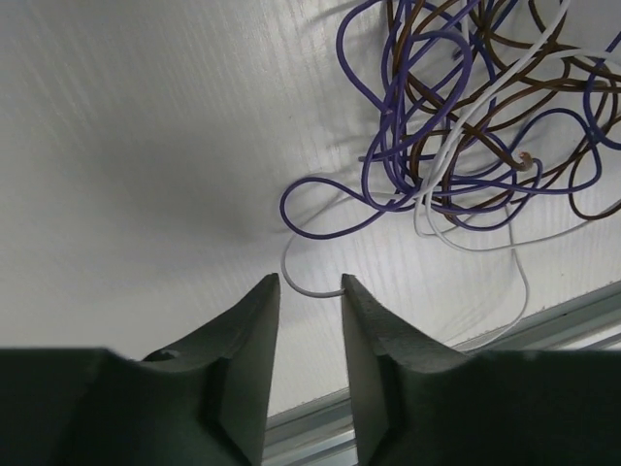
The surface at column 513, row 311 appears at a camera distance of 222 mm.
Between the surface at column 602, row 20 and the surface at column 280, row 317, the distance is 182 mm.
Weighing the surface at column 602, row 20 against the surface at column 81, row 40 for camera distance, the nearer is the surface at column 81, row 40.
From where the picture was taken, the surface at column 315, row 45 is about 130 mm away.
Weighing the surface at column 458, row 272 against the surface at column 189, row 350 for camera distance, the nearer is the surface at column 189, row 350.
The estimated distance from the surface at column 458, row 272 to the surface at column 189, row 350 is 157 mm.
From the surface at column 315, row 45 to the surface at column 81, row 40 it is 73 mm.
